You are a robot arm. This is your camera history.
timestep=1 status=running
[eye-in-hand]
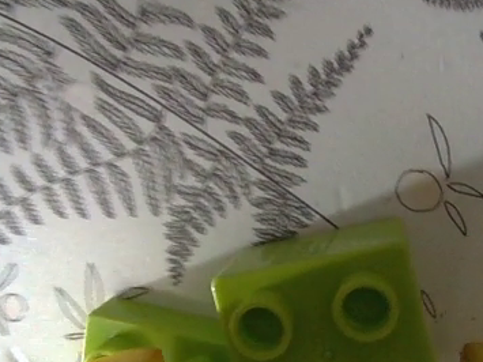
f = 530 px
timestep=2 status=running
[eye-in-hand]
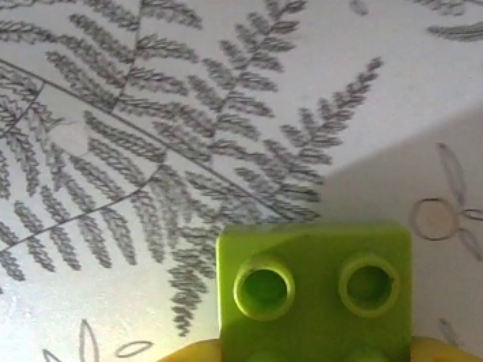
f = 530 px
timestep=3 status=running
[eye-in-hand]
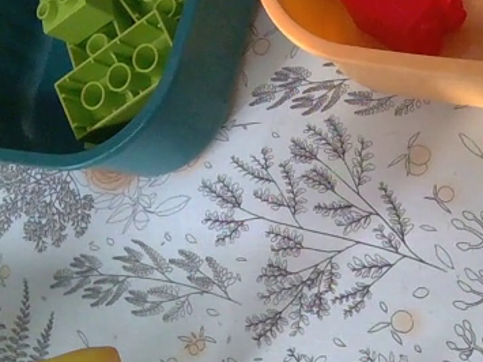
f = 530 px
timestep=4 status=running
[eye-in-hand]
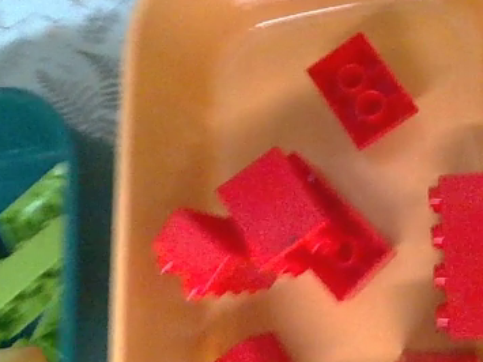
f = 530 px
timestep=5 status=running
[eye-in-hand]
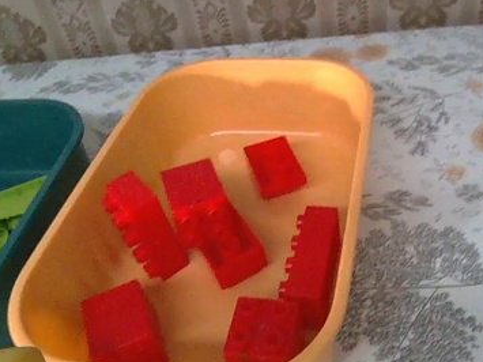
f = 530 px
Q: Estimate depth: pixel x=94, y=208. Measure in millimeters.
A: It's about 325mm away.
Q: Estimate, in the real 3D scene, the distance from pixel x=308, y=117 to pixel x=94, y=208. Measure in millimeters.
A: About 167mm.
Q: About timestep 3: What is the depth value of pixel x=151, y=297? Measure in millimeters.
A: Approximately 265mm.
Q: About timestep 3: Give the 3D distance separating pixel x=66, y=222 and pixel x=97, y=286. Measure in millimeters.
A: Roughly 42mm.
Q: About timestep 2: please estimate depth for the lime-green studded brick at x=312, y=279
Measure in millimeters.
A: I'd say 84mm.
